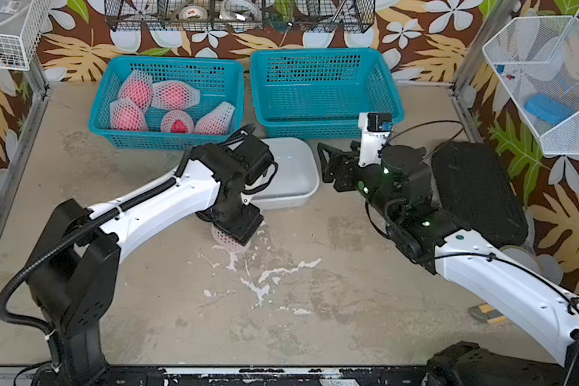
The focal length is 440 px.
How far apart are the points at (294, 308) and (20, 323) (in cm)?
53.0
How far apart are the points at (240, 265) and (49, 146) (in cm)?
56.6
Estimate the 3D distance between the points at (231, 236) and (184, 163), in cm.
23.0
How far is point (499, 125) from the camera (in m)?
1.103
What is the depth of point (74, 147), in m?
1.098
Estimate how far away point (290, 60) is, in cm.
117.5
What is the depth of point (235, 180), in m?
0.620
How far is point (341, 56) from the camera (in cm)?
117.5
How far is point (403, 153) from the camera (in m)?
0.641
